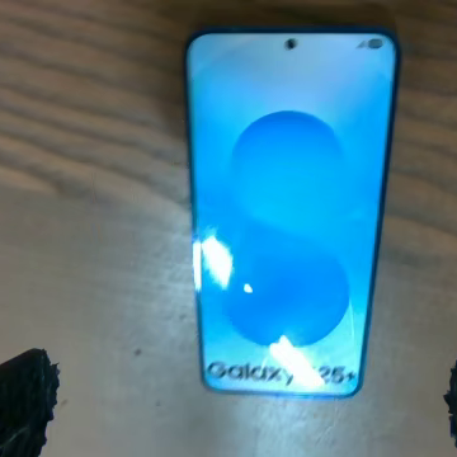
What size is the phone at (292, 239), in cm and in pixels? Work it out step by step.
Actual size ≈ 15.5 cm
Opposite edges: (292, 29), (292, 394)
Apparent size = 394 - 29 = 365 px
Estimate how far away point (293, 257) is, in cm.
16.9
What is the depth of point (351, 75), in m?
0.144
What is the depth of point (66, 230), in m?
0.180
